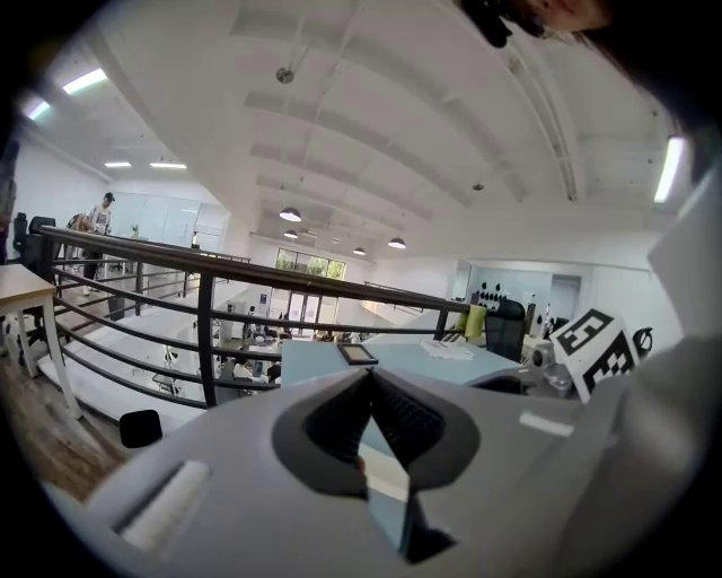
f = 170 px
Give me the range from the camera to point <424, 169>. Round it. 290cm.
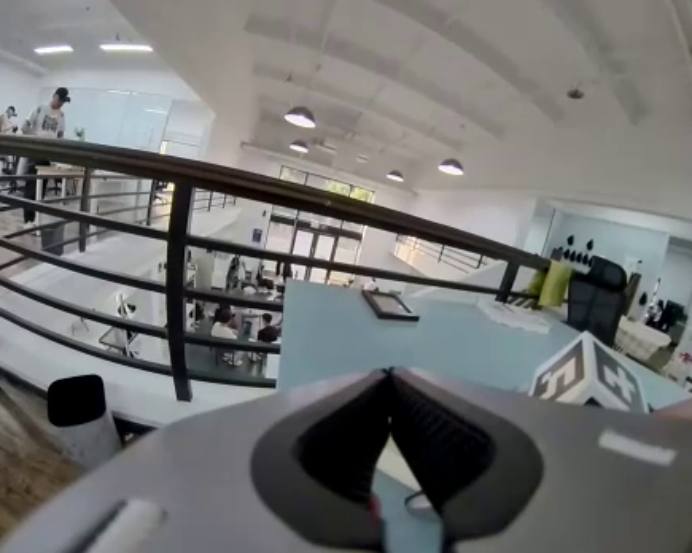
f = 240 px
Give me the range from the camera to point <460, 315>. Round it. 67cm.
